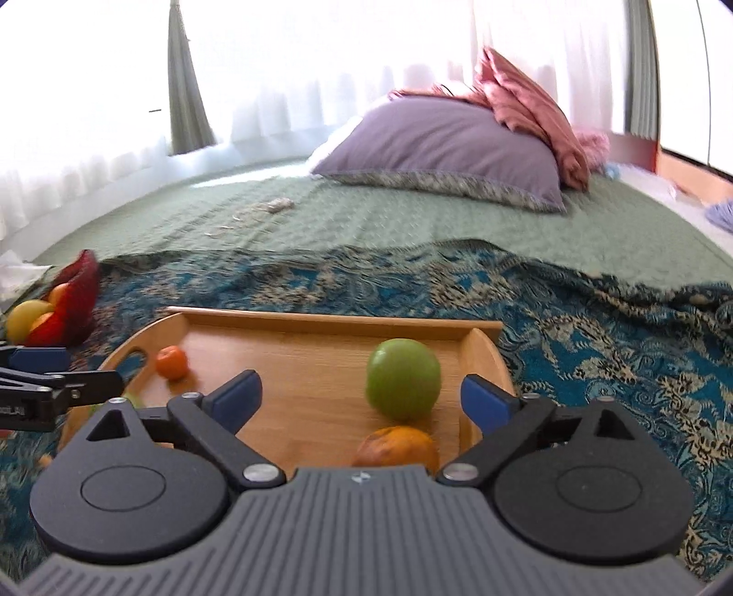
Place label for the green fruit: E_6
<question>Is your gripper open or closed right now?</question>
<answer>Open</answer>
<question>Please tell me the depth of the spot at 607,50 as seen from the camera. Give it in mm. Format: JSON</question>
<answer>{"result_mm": 922}</answer>
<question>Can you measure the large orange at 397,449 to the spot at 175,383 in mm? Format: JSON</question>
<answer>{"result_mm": 230}</answer>
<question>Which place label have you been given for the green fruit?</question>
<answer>The place label for the green fruit is E_6.</answer>
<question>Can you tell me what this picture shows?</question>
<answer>A gripper with black and blue fingers faces a wooden tray of round green and orange fruit-like items on a dark blue patterned cloth, with a purple pillow on a pale green bed cover behind it.</answer>
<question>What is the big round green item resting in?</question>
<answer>A wooden tray</answer>
